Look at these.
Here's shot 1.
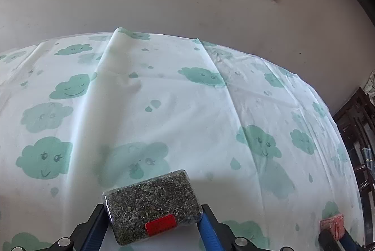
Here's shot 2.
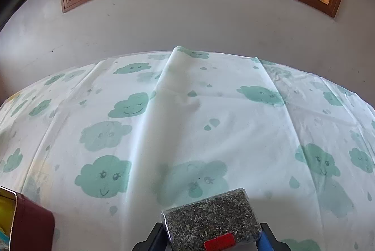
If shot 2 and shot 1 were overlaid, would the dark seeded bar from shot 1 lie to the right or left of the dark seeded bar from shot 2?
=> left
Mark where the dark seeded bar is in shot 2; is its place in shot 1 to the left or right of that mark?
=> left
